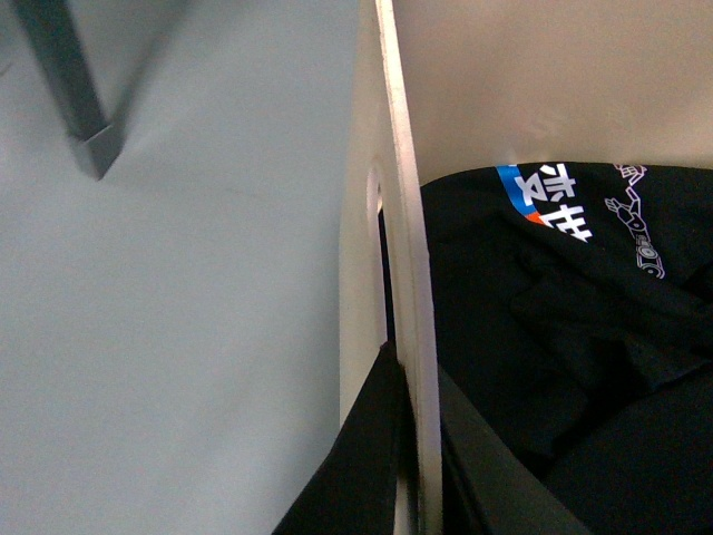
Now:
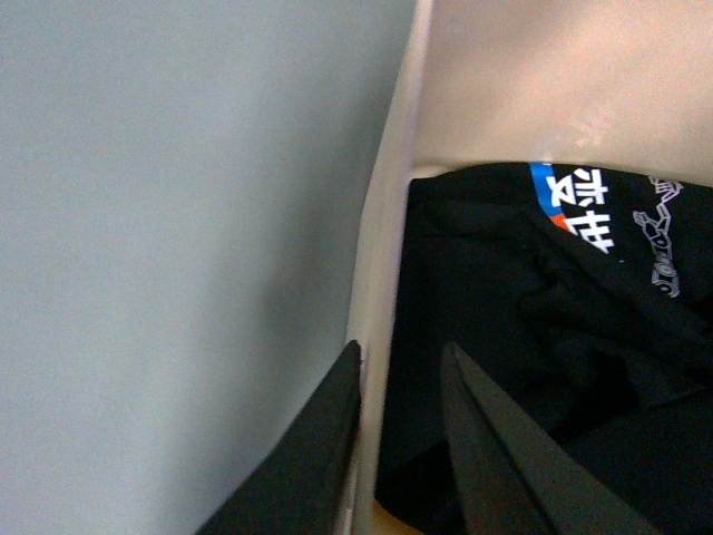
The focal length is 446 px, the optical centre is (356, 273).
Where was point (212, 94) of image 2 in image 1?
[218, 222]
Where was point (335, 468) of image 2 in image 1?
on the gripper
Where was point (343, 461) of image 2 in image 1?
on the gripper
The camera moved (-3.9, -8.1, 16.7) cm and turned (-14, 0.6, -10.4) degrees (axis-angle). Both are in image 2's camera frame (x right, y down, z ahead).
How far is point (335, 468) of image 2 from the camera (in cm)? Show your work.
Same point in image 1: it moves with the camera, so can't triangulate
Depth ~ 6.7 cm
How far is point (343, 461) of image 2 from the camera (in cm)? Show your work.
Same point in image 1: it moves with the camera, so can't triangulate
Depth ~ 7.5 cm
